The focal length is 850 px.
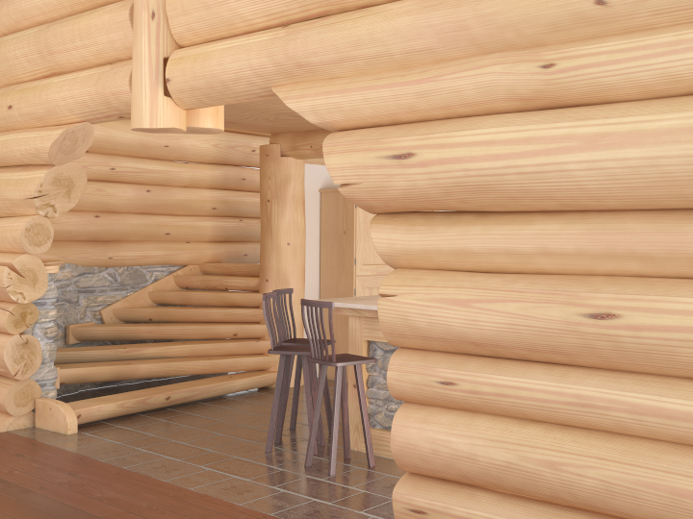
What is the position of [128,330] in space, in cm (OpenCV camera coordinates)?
(-248, 80, 973)

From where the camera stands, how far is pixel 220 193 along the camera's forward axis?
11.2 metres

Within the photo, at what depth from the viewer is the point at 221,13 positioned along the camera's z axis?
19.1 ft

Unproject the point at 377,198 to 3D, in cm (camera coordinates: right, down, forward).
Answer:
(18, -35, 489)

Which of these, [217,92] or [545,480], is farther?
[217,92]

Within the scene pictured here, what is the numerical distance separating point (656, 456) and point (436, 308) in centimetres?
133

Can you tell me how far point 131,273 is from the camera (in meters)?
10.3

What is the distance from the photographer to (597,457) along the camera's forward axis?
401 cm

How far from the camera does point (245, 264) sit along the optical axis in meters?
10.6

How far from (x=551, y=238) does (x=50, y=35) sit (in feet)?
16.1

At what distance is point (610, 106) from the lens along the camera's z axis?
4.05 metres

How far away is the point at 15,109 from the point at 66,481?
11.1 feet

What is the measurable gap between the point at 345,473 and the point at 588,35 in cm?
383

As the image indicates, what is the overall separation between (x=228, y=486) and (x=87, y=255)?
449 cm

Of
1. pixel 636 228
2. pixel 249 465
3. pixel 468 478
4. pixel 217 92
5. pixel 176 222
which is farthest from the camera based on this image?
pixel 176 222

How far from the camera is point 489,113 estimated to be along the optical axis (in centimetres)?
457

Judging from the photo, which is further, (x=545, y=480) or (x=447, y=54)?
(x=447, y=54)

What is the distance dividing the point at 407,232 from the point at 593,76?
1.36 meters

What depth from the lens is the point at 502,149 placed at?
14.0 ft

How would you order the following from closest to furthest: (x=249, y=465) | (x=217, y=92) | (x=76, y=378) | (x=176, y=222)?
(x=217, y=92), (x=249, y=465), (x=76, y=378), (x=176, y=222)

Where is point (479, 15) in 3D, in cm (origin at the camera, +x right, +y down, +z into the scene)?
(69, -127, 442)

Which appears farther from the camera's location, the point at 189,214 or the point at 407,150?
the point at 189,214

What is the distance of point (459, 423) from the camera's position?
4566 mm
